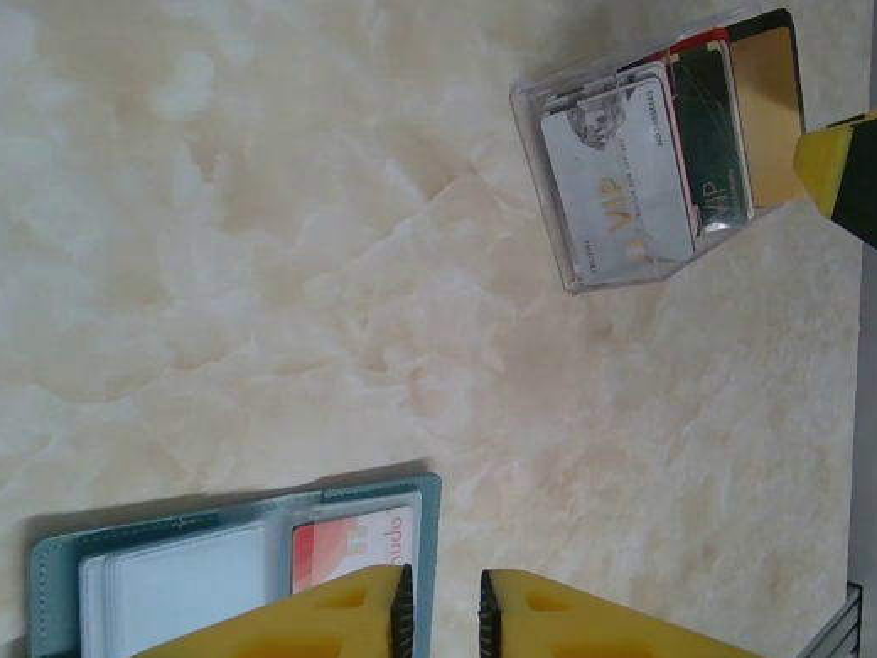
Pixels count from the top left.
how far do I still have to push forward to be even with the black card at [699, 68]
about 25.6 centimeters
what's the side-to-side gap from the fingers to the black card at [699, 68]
right: 11.3 centimeters
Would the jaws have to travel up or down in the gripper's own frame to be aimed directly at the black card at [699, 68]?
up
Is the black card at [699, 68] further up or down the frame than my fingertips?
up
